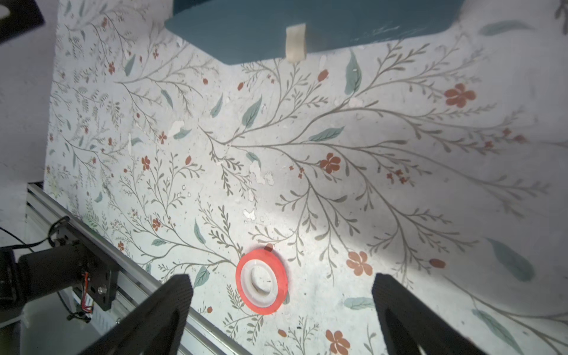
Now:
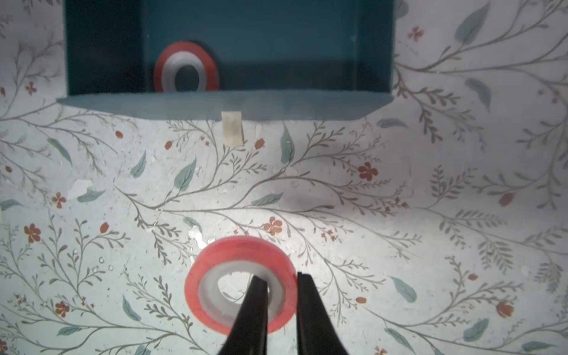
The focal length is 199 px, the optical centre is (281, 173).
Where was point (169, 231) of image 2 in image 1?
[234, 164]
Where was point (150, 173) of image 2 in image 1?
[224, 113]
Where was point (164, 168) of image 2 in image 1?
[235, 107]
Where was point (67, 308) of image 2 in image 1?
[159, 224]
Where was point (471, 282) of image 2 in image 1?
out of view
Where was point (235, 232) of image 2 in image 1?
[291, 168]
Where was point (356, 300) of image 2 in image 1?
[429, 262]
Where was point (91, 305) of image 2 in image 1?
[174, 224]
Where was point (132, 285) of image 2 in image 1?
[202, 211]
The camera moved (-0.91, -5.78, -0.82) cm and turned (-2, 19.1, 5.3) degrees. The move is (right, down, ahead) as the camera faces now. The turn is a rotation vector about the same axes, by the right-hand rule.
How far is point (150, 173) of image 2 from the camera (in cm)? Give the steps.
In image 1: (224, 113)
Lens distortion: small
Without the rotation = (224, 113) rotated by (2, -19.1, -5.3) degrees = (133, 104)
Shift in y = 104 − 173 = -69 px
Pixels from centre = 104 − 173 = -69 px
Depth = (focal length × move down − pixels from centre × move ahead) / shift = (199 × (-5.78) − (-69) × (-0.82)) / (-69) = (-1150.22 − 56.58) / (-69) = -1206.8 / (-69) = 17.5 cm
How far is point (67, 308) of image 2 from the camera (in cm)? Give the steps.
In image 1: (159, 224)
Lens distortion: small, but non-square pixels can throw off triangulation
Depth ≈ 20.5 cm
